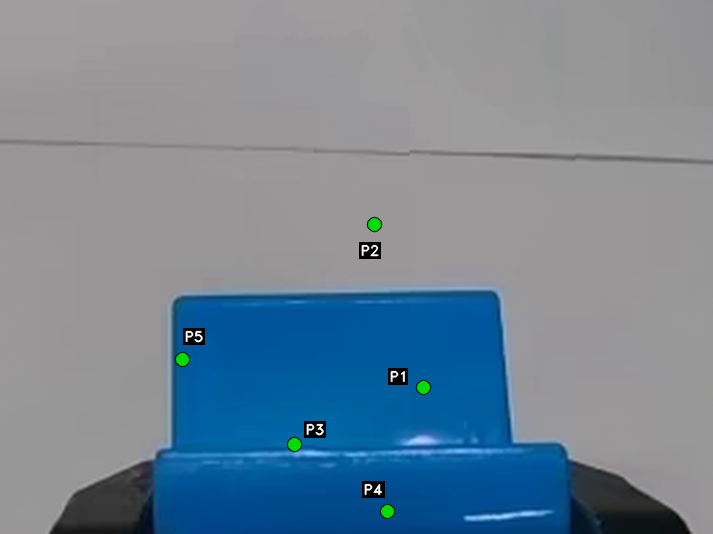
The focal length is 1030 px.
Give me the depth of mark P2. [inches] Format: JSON {"estimate_in": 8.4}
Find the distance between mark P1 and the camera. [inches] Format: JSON {"estimate_in": 3.4}
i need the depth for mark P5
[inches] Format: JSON {"estimate_in": 3.4}
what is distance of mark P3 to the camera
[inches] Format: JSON {"estimate_in": 3.2}
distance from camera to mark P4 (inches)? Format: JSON {"estimate_in": 3.0}
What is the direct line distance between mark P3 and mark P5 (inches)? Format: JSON {"estimate_in": 0.5}
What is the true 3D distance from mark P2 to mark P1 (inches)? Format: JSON {"estimate_in": 5.0}
